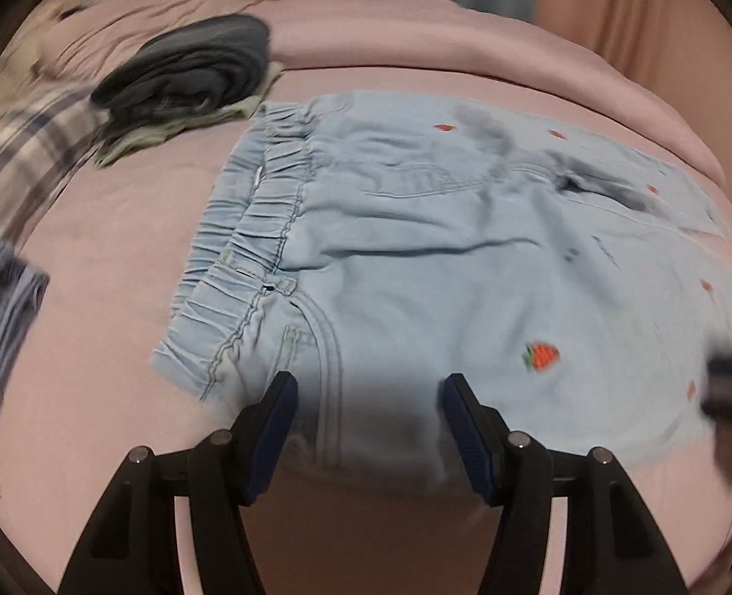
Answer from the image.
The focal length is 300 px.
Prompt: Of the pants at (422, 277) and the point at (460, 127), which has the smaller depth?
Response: The pants at (422, 277), it seems.

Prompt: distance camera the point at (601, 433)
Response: Somewhere near 9.5 centimetres.

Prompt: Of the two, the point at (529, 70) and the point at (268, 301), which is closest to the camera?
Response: The point at (268, 301).

